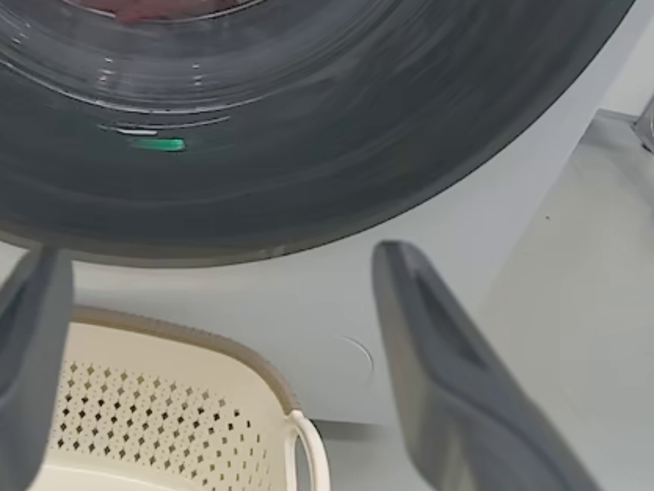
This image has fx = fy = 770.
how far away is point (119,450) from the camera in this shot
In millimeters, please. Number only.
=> 539
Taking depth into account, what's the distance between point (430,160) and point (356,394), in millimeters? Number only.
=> 281
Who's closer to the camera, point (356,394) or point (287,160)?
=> point (287,160)
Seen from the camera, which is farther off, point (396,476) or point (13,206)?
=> point (396,476)
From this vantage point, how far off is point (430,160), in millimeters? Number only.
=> 427
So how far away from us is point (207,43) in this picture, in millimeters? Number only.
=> 413
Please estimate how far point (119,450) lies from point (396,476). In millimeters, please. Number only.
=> 255
